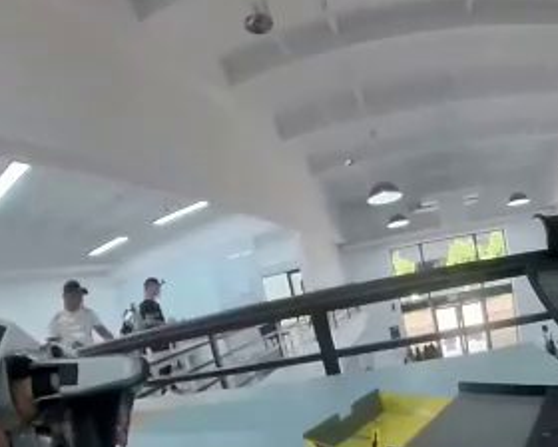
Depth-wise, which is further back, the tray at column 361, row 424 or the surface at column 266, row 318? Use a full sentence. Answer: Of the pair the tray at column 361, row 424 and the surface at column 266, row 318, the one farther out is the surface at column 266, row 318.
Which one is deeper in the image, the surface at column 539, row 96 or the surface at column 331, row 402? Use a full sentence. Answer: Of the pair the surface at column 331, row 402 and the surface at column 539, row 96, the one farther out is the surface at column 539, row 96.
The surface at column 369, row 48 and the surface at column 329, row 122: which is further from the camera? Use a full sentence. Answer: Out of the surface at column 369, row 48 and the surface at column 329, row 122, the one further from the camera is the surface at column 329, row 122.
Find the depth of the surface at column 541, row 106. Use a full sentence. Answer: The z-distance from the camera to the surface at column 541, row 106 is 3.77 meters.
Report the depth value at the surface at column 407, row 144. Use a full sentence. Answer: In camera coordinates, the surface at column 407, row 144 has a depth of 5.19 meters.
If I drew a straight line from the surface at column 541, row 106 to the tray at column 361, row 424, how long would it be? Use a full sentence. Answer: Going straight from the surface at column 541, row 106 to the tray at column 361, row 424 covers 5.69 meters.
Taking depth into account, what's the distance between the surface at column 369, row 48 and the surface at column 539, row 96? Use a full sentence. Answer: The surface at column 539, row 96 lies at a distance from the surface at column 369, row 48 of about 2.79 meters.
